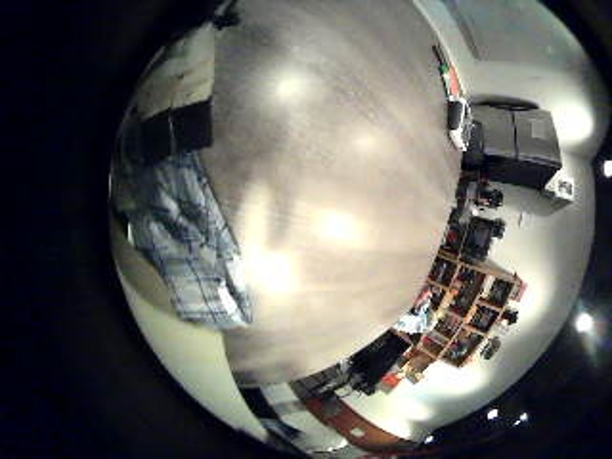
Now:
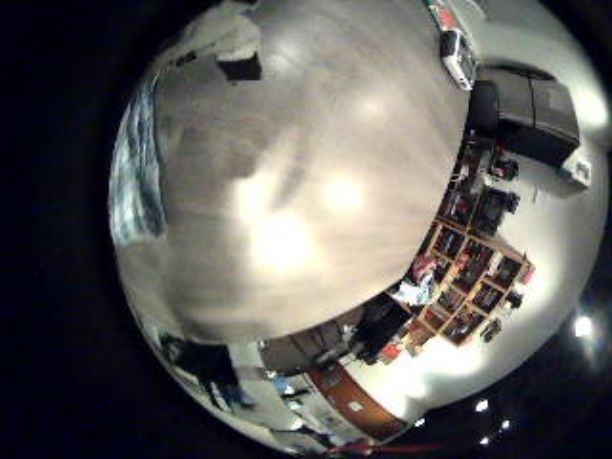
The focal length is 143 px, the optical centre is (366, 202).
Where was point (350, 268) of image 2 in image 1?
[379, 309]
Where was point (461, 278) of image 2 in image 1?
[457, 303]
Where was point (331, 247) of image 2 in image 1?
[371, 296]
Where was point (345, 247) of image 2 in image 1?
[379, 294]
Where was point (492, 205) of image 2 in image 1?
[480, 233]
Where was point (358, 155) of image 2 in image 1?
[395, 231]
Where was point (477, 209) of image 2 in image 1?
[466, 238]
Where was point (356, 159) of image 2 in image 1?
[394, 234]
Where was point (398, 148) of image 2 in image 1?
[416, 217]
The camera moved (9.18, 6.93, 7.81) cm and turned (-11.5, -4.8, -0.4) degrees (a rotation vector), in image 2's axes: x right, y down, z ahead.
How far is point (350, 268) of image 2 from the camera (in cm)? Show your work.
Same point in image 1: (379, 309)
Lens distortion: too large to triangulate
Depth ≈ 28.1 cm
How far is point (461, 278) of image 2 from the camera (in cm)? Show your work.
Same point in image 1: (457, 303)
Lens distortion: too large to triangulate
Depth ≈ 160.0 cm
